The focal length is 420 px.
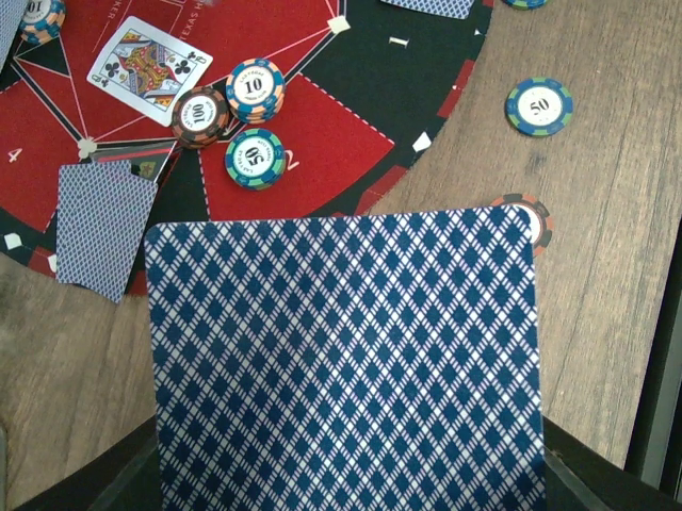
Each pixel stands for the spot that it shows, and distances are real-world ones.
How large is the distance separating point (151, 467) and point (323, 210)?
0.222 metres

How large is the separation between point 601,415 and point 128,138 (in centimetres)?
36.0

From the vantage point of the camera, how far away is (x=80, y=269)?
29.0 cm

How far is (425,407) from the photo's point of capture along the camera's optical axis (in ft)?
0.208

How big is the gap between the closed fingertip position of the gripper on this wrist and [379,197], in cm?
19.1

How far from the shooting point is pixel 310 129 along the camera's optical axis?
28.4cm

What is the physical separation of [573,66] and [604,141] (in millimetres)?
54

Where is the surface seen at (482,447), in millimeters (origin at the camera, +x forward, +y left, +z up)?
(62, -20, -28)

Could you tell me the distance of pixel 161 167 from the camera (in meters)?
0.291

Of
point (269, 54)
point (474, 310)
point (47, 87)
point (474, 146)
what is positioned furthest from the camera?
point (47, 87)

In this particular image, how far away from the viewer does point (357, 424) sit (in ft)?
0.212

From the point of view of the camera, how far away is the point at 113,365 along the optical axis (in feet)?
0.923

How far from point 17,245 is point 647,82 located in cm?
44.6

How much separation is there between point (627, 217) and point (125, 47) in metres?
0.370

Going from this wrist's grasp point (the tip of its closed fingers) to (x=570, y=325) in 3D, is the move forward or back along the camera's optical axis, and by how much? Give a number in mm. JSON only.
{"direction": "forward", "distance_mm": 149}

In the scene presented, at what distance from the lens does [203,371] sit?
6.4cm

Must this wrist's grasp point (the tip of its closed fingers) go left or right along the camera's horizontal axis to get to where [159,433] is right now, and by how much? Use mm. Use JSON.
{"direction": "left", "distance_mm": 29}

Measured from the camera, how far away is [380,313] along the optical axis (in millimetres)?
66

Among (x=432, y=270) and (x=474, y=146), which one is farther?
(x=474, y=146)

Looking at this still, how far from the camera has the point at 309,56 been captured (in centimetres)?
29.3

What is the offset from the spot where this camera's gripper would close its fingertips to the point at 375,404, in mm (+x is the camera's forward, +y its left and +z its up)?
(-31, -4, 12)

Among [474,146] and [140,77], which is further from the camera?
[140,77]

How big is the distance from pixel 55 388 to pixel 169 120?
204 mm

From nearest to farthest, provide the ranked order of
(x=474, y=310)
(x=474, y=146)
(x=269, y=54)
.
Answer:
(x=474, y=310), (x=474, y=146), (x=269, y=54)

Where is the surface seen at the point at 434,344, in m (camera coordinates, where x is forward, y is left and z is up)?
(0.064, -0.014, -0.013)

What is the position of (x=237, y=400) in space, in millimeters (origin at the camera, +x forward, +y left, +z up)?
(65, 17, -22)

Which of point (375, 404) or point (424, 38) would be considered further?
point (424, 38)
